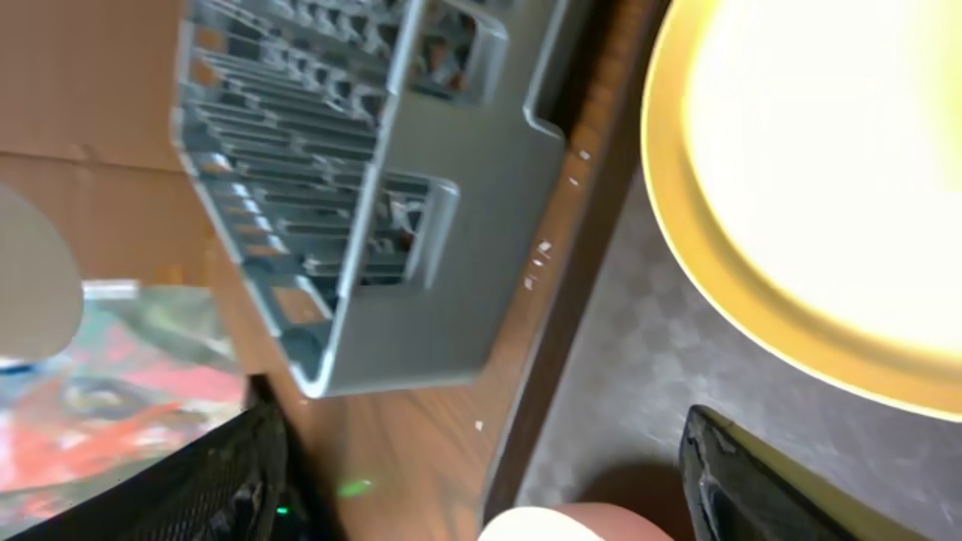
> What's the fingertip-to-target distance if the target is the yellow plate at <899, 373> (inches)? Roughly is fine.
5
